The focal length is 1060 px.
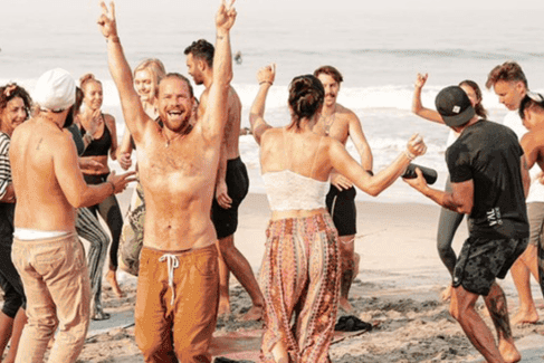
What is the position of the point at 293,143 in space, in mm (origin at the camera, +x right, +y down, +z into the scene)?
(115, -210, 5887)

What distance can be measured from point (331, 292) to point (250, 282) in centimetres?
244

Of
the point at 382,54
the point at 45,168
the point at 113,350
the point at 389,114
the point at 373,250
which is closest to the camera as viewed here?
the point at 45,168

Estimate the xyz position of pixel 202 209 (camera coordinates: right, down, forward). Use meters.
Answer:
(-0.38, 0.15, 5.76)

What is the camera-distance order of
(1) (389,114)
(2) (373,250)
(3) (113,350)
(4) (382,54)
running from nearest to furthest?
(3) (113,350) < (2) (373,250) < (1) (389,114) < (4) (382,54)

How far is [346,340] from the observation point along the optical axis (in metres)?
7.99

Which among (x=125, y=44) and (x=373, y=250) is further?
(x=125, y=44)

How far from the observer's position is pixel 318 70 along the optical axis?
28.5ft

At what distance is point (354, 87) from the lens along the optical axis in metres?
33.8

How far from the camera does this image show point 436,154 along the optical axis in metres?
19.0

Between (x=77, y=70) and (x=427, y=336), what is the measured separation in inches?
1305

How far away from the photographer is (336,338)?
315 inches

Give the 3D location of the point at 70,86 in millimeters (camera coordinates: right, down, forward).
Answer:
(-1100, -521, 5730)

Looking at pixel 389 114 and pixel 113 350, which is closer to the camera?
pixel 113 350

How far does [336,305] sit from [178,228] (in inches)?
37.8

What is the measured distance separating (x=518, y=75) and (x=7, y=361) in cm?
400

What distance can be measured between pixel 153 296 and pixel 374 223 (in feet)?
26.4

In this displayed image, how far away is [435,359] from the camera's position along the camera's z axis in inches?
295

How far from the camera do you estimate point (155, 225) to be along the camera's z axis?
577 centimetres

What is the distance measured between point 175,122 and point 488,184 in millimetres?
2063

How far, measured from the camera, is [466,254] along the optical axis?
22.0 ft

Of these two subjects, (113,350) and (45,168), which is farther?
(113,350)

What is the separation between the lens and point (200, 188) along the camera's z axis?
224 inches
